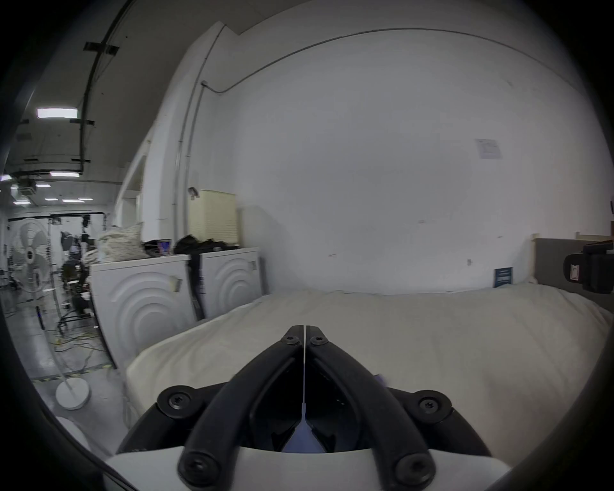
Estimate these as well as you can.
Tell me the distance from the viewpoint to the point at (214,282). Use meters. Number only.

1.05

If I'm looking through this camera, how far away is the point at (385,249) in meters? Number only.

1.16

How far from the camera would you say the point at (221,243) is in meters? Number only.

1.28

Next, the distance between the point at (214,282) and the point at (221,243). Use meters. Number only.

0.35

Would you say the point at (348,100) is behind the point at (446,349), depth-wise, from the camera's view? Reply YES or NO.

YES

